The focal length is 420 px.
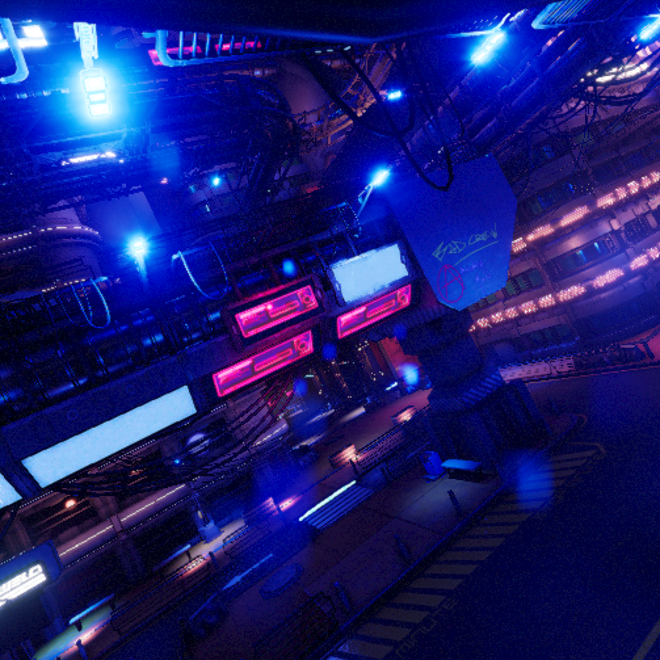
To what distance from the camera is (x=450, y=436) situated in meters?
21.0

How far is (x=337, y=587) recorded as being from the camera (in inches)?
577

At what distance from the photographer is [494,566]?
44.7 ft

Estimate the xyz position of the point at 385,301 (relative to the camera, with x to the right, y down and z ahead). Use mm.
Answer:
(2277, -1225, 17110)

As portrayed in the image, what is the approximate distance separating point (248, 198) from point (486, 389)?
73.4ft

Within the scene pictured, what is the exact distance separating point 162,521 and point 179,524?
1.19 meters

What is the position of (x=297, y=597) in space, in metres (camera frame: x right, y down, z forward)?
(-1.29, 10.68, 17.35)

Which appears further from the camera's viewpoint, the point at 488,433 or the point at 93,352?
the point at 488,433

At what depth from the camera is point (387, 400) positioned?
46.3m

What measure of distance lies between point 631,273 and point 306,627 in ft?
91.8

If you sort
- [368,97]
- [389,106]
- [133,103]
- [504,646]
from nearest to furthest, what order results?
[504,646] → [133,103] → [389,106] → [368,97]

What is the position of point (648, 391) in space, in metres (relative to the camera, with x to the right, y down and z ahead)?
(15.21, 2.89, 19.72)

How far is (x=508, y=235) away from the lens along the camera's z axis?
19.6 metres

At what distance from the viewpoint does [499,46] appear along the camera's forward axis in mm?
19538

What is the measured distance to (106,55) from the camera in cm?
4434

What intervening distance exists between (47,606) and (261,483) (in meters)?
24.0

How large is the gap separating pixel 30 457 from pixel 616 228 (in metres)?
33.5

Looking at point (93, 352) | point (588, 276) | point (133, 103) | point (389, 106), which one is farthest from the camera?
point (588, 276)

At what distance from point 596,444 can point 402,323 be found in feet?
31.9

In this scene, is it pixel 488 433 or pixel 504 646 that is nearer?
pixel 504 646

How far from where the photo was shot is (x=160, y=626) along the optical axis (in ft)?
70.4

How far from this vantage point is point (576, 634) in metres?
10.0

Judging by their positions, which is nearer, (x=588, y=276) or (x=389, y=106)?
(x=389, y=106)
